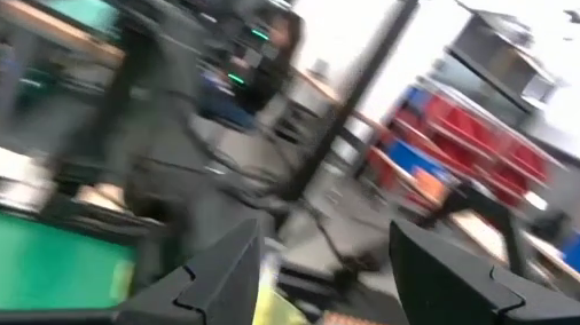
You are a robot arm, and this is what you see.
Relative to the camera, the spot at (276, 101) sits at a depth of 2.30 m.
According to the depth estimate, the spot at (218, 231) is 0.27 m from the camera.
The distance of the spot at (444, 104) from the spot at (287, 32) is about 2.79 m.
